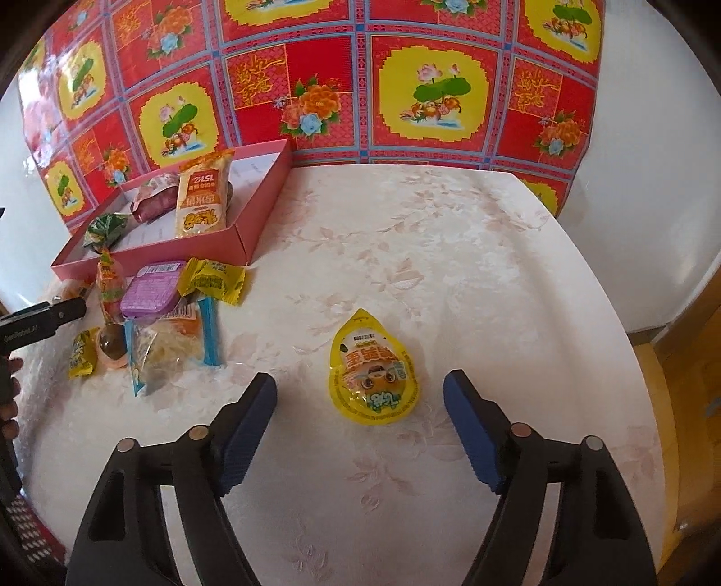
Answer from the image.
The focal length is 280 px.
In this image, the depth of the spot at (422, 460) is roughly 0.099 metres.
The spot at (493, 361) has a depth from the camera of 0.124 metres.
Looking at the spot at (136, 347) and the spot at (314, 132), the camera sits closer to the spot at (136, 347).
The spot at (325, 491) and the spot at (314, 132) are 0.305 metres apart.
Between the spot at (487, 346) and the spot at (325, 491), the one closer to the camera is the spot at (325, 491).
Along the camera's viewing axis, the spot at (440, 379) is 0.121 metres out.
